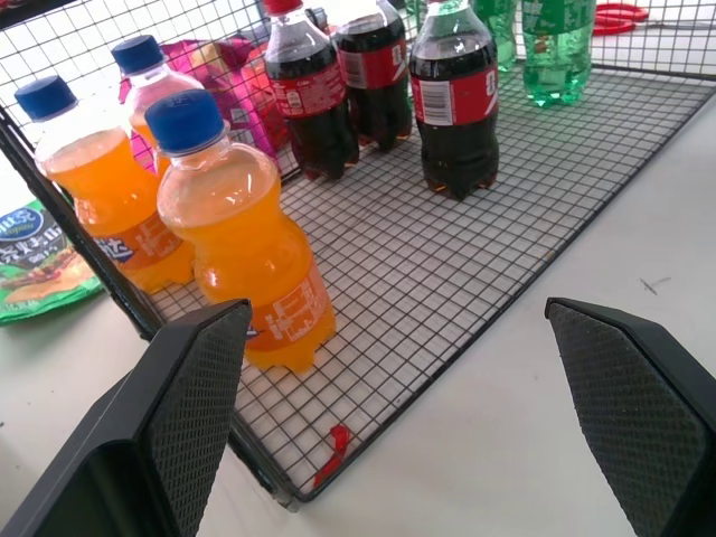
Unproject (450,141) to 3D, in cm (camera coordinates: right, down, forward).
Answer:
(6.8, -9.3, 31.5)

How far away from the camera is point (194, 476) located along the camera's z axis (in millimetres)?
71

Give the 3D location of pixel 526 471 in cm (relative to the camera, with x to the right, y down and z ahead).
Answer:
(7.6, 9.0, 19.5)

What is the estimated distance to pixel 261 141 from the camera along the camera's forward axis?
1.388ft

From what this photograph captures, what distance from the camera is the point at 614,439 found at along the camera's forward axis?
3.11 inches

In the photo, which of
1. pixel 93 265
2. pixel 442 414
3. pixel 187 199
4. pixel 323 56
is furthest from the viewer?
pixel 323 56

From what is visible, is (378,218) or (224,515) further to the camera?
(378,218)

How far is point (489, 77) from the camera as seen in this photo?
0.291 m

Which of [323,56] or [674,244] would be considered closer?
[674,244]

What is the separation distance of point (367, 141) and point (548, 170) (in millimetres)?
169

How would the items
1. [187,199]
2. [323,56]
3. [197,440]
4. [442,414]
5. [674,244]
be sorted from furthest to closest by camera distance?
[323,56] → [674,244] → [442,414] → [187,199] → [197,440]

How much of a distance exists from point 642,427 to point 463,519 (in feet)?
0.463

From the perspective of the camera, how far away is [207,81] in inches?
16.45

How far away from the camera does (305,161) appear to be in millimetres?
394

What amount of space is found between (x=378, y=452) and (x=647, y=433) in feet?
0.542

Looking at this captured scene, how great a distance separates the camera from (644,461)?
70 mm

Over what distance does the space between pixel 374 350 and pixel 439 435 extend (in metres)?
0.065

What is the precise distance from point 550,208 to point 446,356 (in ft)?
0.490

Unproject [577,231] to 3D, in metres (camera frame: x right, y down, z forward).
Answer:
(0.149, -0.027, 0.293)

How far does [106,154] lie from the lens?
279 mm

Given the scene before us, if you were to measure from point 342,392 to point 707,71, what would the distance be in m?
0.459

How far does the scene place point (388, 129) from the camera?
0.415 metres

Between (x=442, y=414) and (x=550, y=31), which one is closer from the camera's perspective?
(x=442, y=414)
